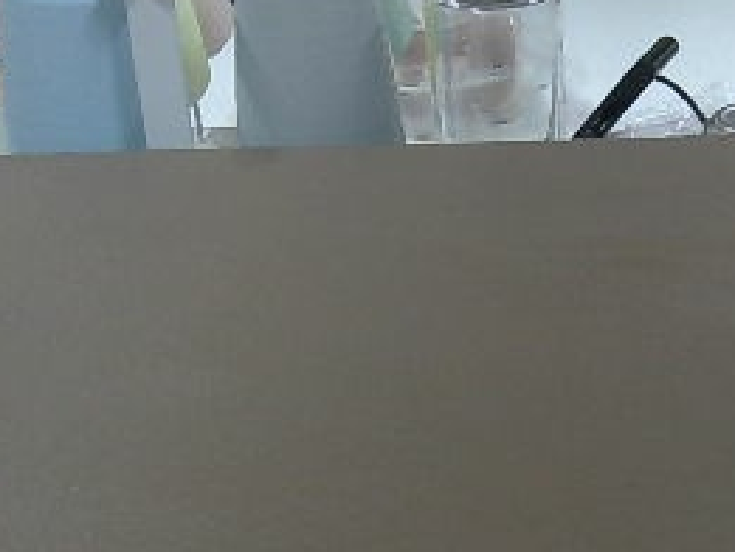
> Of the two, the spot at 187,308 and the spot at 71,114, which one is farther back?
It would be the spot at 71,114.
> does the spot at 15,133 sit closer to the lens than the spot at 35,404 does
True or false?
false
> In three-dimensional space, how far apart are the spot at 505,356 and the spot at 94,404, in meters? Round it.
I'd say 0.11 meters.
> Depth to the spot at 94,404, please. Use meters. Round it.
The spot at 94,404 sits about 0.37 meters away.
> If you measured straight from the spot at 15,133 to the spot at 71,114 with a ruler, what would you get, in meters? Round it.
Straight line: 0.04 meters.
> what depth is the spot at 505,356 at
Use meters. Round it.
0.37 meters, roughly.
